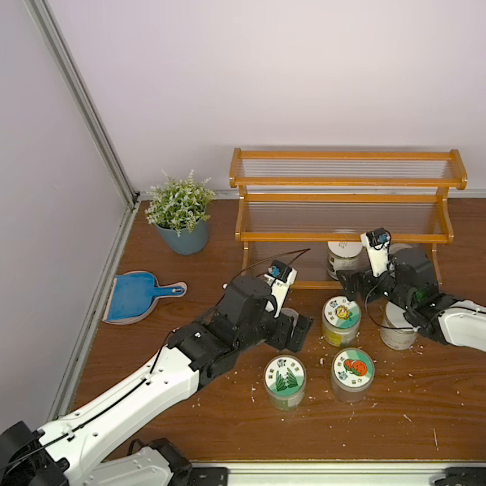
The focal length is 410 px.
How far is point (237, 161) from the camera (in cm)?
88.7
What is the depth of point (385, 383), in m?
0.879
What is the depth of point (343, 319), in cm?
88.4
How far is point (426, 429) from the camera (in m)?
0.815
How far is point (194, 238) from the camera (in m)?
0.997
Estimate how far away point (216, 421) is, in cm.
83.3
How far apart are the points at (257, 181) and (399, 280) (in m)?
0.352
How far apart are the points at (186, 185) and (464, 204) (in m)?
0.805
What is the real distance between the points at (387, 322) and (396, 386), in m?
0.136
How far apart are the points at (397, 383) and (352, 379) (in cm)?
13.9
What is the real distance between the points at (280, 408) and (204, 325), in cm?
32.3
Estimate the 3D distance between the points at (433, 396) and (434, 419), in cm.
4.5
